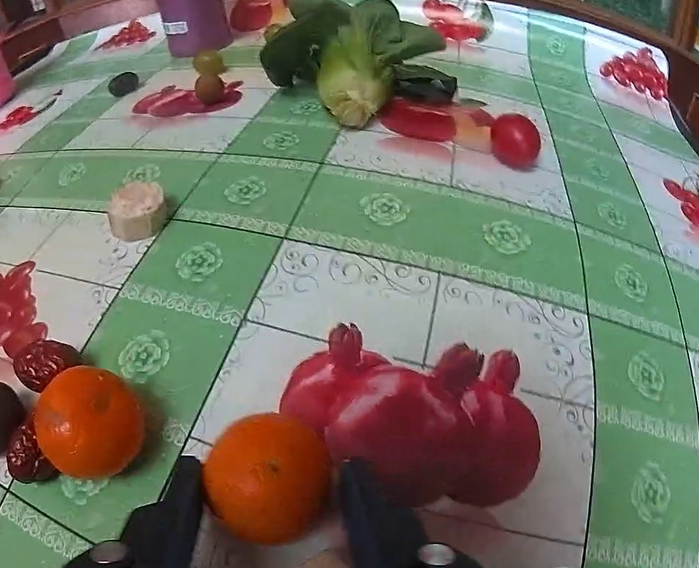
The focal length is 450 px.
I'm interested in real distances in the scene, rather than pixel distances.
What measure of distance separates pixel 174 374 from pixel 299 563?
78 mm

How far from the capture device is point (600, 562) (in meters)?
0.106

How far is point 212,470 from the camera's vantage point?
0.332 feet

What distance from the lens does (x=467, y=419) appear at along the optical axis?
0.456 ft

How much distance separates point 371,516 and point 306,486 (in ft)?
0.068

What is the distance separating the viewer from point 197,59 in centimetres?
32.2

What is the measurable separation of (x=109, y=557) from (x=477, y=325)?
14.3 centimetres

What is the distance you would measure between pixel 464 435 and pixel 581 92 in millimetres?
348

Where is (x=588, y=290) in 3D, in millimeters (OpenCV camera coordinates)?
(108, -1, 180)

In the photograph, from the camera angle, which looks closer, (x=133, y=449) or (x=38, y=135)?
(x=133, y=449)

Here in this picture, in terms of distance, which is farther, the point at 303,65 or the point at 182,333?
the point at 303,65

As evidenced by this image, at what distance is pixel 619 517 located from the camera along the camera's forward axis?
0.378ft

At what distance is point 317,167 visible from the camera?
23.1 centimetres

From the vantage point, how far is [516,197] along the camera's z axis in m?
0.220

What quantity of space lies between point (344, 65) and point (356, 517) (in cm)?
24.3

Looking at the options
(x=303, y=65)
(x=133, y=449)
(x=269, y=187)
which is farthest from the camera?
(x=303, y=65)

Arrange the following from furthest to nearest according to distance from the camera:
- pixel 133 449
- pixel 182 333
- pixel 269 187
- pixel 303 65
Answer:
1. pixel 303 65
2. pixel 269 187
3. pixel 182 333
4. pixel 133 449

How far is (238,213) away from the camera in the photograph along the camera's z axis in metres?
0.205

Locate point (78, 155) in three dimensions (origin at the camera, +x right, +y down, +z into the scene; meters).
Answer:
(-0.177, -0.094, 0.254)

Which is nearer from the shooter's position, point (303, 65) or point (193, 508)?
point (193, 508)

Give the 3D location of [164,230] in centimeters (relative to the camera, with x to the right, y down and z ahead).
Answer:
(-8.6, -2.7, 19.7)

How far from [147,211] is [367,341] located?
0.114 m

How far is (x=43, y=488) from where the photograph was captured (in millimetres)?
113
